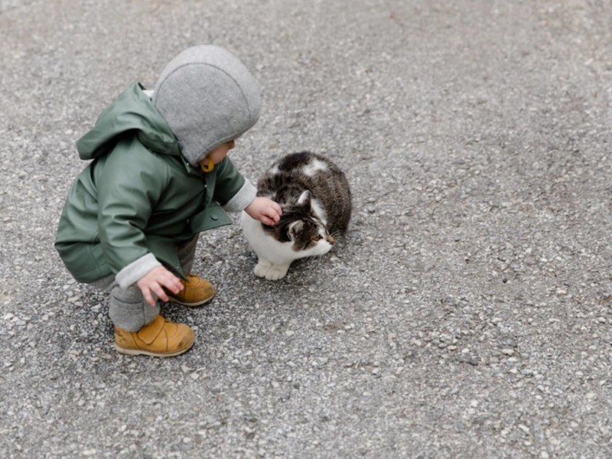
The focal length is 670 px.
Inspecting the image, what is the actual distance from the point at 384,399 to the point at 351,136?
2109mm

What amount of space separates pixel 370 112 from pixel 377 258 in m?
1.46

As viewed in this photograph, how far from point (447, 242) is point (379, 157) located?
2.91 ft

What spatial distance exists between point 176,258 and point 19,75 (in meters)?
2.86

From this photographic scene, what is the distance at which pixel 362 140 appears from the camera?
4325 millimetres

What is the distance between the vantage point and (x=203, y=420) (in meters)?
2.59

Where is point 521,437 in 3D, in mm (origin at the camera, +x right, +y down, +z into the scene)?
(805, 777, 2532)

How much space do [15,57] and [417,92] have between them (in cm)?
298

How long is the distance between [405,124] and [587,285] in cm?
170

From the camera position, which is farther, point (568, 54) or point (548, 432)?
point (568, 54)

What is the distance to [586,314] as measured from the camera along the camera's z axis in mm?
3083

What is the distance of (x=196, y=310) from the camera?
3127 millimetres

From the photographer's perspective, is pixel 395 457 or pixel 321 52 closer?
pixel 395 457

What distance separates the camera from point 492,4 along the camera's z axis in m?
5.63

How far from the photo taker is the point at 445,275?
3.31m

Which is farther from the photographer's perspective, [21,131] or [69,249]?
[21,131]

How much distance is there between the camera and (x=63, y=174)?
4010 mm

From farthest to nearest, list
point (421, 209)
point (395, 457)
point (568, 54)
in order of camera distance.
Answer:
point (568, 54) > point (421, 209) > point (395, 457)

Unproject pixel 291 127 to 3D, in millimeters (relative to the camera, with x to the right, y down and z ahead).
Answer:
(-98, -672, 4437)

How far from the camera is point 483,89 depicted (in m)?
4.72

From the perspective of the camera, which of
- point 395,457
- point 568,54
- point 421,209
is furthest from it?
point 568,54

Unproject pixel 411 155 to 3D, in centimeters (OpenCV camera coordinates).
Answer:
(65, -46, 417)

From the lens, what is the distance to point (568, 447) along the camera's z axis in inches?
98.2
